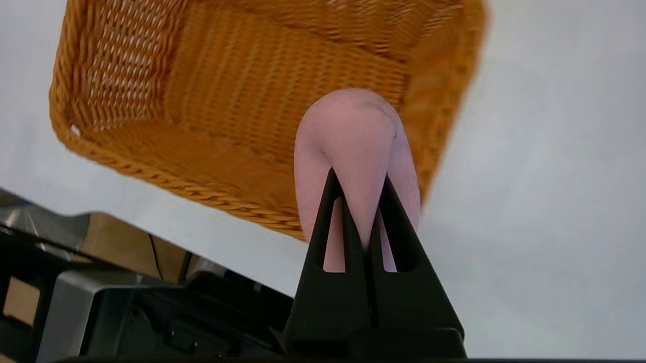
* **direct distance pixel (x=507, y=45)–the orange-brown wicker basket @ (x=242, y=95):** 250 mm
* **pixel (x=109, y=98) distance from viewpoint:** 276 mm
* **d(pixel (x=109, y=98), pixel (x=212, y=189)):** 139 mm
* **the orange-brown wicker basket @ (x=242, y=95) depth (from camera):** 316 mm
